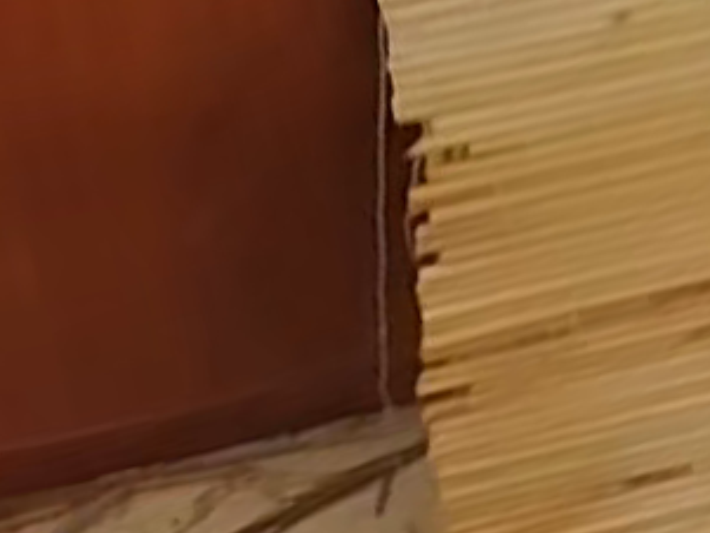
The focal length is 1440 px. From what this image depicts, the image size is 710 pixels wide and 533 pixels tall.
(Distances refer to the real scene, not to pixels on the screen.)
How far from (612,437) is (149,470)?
1.046 feet

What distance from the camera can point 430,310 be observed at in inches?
24.10

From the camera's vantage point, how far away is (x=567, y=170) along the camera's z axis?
0.598 m

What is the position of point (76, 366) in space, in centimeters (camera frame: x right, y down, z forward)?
(-13.9, 5.1, 75.3)

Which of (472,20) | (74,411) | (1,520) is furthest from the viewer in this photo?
(1,520)

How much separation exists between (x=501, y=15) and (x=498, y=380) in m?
0.167

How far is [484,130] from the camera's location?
1.910 ft

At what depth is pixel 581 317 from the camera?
629mm

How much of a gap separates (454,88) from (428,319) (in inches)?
4.06

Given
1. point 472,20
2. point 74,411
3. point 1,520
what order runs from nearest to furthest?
point 472,20 < point 74,411 < point 1,520

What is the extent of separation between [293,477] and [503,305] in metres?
0.292

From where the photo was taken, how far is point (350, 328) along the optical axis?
0.761 meters

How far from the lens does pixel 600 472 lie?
0.667 meters

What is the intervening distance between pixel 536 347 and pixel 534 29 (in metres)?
0.145

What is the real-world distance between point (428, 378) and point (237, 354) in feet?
0.535

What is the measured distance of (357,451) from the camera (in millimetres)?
877

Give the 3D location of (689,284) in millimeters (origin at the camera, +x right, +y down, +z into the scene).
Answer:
(149, 8, 632)

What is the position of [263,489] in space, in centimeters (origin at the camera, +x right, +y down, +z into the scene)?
(-5.4, 13.2, 86.8)

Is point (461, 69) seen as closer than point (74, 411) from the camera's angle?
Yes

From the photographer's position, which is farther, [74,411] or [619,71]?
[74,411]

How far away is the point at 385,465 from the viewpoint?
0.865 metres

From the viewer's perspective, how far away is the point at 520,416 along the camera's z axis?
0.646m

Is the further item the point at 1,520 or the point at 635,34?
the point at 1,520
